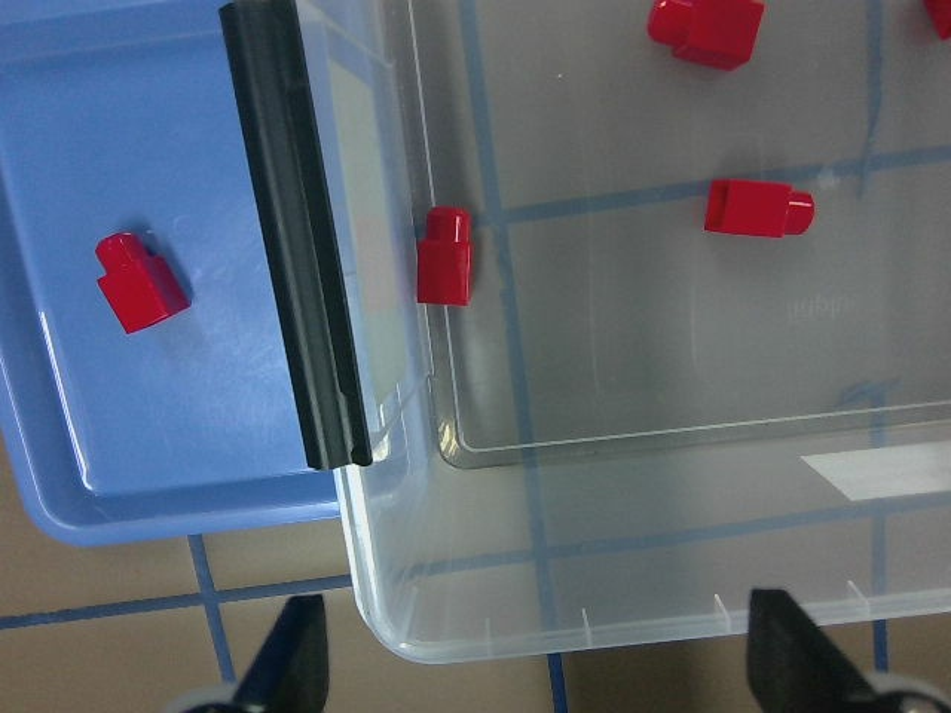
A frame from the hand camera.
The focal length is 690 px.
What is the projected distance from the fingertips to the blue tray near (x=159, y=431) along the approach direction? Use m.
0.296 metres

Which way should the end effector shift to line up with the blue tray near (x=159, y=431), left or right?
left

